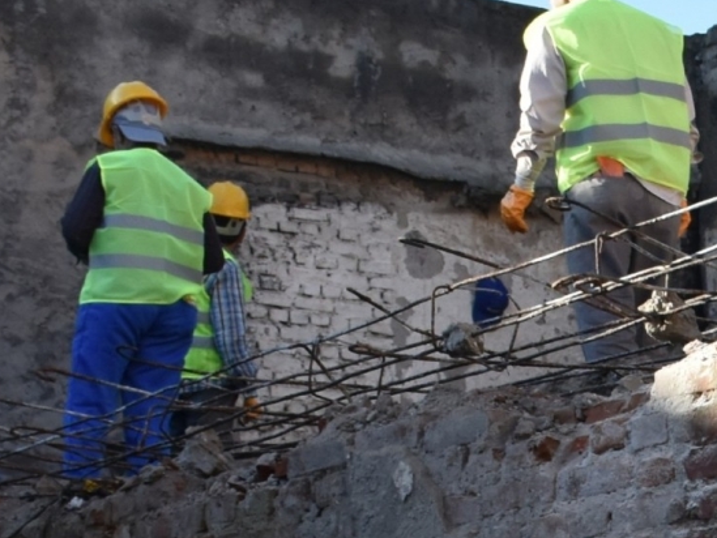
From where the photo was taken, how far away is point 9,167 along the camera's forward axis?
10.1 metres

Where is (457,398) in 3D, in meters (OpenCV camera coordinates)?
(0.28, 0.37, 5.63)

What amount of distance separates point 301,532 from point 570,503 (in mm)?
1229

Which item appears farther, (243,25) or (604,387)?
(243,25)

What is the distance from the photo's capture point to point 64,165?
10283mm

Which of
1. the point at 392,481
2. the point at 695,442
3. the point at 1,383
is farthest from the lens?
the point at 1,383

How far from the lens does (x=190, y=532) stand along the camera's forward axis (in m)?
6.48

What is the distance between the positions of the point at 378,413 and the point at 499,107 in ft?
19.6

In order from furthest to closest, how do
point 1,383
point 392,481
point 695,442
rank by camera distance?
1. point 1,383
2. point 392,481
3. point 695,442

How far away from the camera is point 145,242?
790 centimetres

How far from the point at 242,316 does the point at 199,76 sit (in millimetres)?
2526

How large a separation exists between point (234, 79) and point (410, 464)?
564cm

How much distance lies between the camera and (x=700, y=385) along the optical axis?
474 centimetres

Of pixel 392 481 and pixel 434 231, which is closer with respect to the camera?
pixel 392 481

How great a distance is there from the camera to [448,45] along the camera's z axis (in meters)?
11.6

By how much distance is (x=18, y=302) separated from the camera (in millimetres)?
10033

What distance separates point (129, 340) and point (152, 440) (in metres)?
0.43

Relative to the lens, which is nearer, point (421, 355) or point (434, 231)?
point (421, 355)

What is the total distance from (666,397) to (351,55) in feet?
21.8

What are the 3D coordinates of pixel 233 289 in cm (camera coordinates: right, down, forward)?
(-55, 9, 868)

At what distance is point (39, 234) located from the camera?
399 inches

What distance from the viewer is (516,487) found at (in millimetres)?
5228

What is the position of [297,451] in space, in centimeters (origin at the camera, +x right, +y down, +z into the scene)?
(-19, 57, 613)
